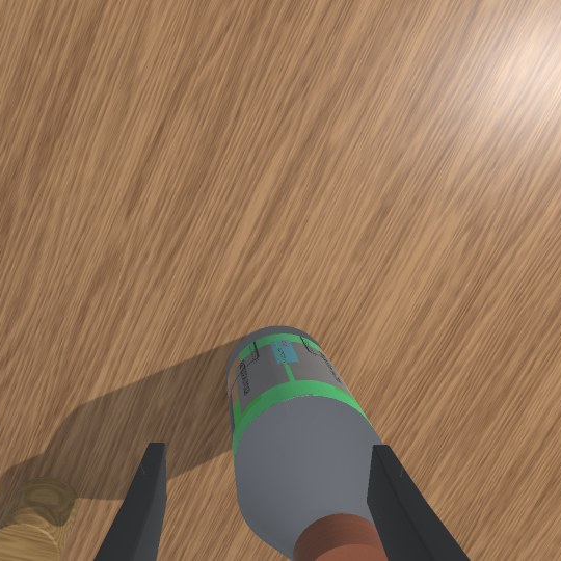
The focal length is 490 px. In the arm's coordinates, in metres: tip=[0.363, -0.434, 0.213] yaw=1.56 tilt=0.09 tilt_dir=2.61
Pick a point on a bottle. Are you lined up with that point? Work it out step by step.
Bottle: at (300, 450)
Going straight down, the gripper lands at: (233, 299)
Gap right in the picture ≈ 0.018 m
Gap up in the picture ≈ -0.024 m
Picture right, in the arm's axes = (cos(yaw), sin(yaw)) = (cos(1.56), sin(1.56)) = (0.011, 1.000)
Picture up, in the arm's axes = (-sin(yaw), cos(yaw)) = (-1.000, 0.011)
Move = gap right · picture right + gap up · picture up = 0.018 · (0.011, 1.000) + (-0.024) · (-1.000, 0.011) = (0.024, 0.018) m
Goal = tip + move = (0.363, -0.434) + (0.024, 0.018) = (0.387, -0.416) m
Length of the move = √(0.024² + 0.018²) = 0.030 m
Lined up (within 0.02 m)? 0.030 ≥ 0.02, so no
